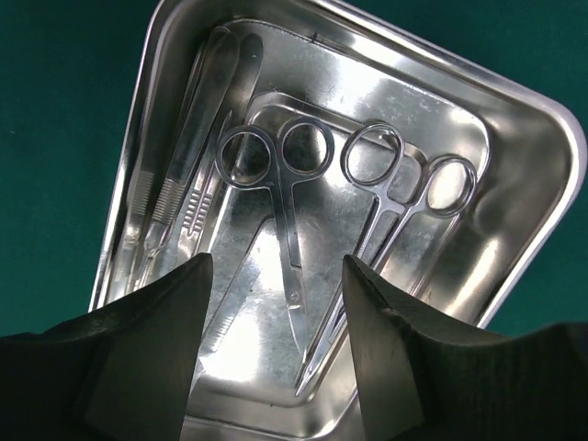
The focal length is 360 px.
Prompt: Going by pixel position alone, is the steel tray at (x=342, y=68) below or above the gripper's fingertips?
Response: Above

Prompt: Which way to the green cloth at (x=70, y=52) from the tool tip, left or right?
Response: Left

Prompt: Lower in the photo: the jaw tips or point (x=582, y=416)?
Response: Point (x=582, y=416)

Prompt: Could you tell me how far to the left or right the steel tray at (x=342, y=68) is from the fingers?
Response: 2.8 cm right

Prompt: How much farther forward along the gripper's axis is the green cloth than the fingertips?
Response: Approx. 5.8 cm

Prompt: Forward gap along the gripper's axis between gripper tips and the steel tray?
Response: Approx. 6.3 cm

